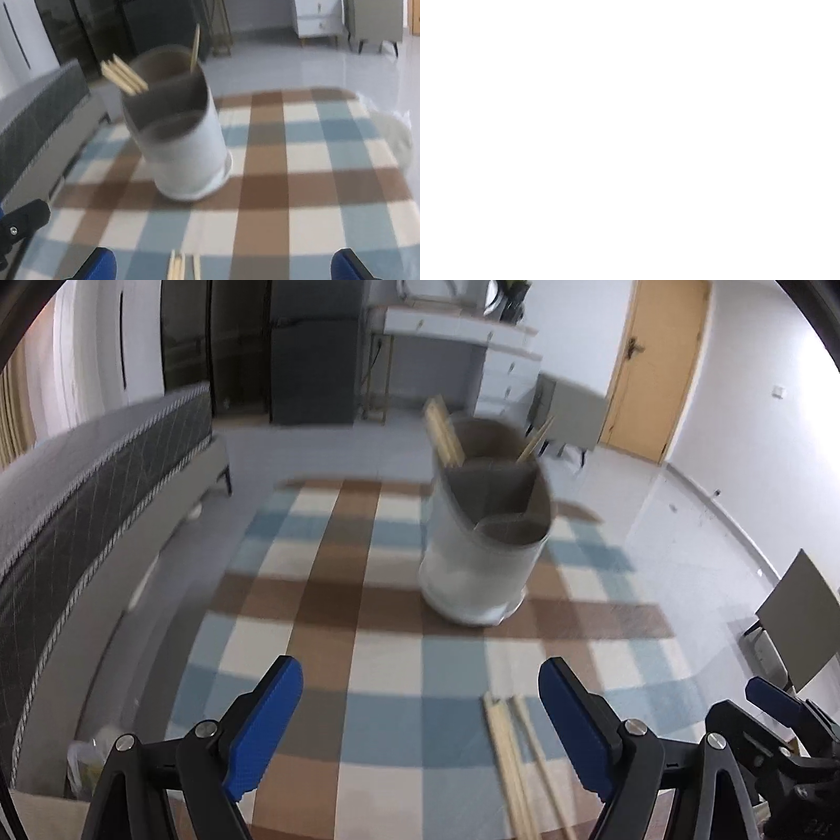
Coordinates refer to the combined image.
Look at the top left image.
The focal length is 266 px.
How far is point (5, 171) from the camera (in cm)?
65.2
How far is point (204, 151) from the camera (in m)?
0.312
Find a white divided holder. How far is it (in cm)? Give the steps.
Pixel: (184, 142)
Opposite edges: (132, 138), (215, 110)
Apparent size = sqrt((215 - 132)**2 + (138 - 110)**2) = 88 px
True size ~ 10.3 cm
Distance from the camera = focal length * true size / apparent size = 266 * 10.3 / 88 = 31.1 cm
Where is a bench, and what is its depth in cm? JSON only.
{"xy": [303, 177], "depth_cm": 34.7}
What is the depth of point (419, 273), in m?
0.210
